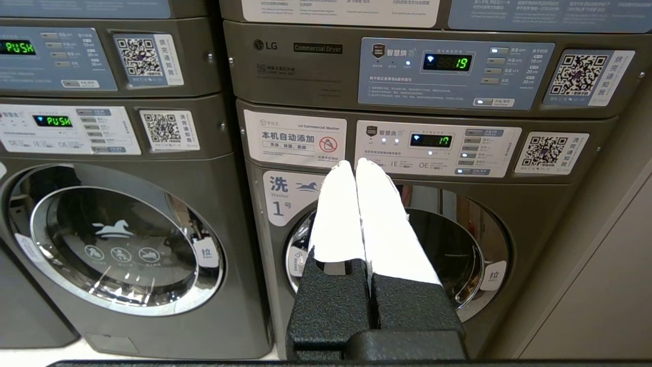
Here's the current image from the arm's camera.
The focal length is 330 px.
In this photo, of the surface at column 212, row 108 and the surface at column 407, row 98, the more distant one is the surface at column 212, row 108.
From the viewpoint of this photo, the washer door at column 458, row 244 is 747 mm away.
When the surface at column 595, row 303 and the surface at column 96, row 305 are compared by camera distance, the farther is the surface at column 96, row 305.
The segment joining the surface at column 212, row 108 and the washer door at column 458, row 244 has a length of 594 mm.
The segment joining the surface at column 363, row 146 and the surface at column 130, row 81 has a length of 425 mm.
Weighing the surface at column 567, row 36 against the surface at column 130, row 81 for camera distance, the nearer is the surface at column 567, row 36.
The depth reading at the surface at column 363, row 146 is 596 mm.
